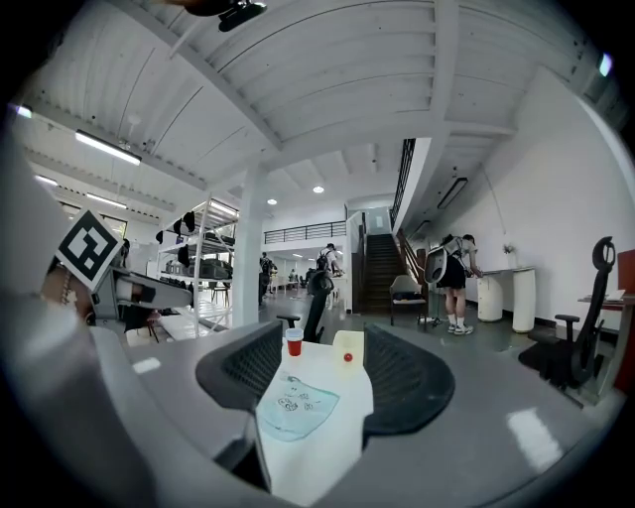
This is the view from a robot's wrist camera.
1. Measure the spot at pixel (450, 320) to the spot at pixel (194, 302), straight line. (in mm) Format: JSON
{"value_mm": 2997}
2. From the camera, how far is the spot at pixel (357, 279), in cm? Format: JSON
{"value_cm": 300.7}
